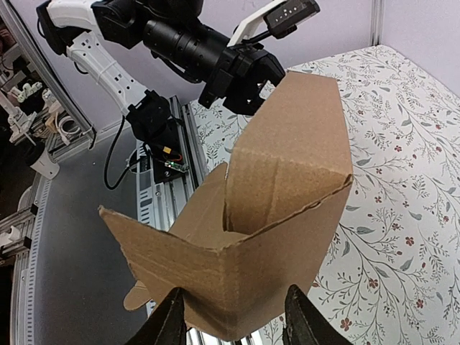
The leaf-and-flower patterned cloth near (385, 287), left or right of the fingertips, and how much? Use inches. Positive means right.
+9.1

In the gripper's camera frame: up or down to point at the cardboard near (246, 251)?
up

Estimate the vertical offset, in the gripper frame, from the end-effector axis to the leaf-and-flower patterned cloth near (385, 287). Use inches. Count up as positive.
-7.6

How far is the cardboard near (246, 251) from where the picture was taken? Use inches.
2.7

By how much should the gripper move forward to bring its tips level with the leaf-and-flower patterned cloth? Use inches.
4.9

